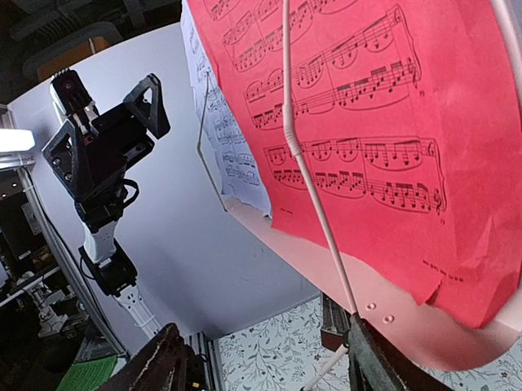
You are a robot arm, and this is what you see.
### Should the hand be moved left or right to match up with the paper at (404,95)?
right

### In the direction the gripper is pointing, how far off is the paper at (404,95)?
35 millimetres

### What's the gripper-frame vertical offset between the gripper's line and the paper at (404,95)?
up by 82 millimetres

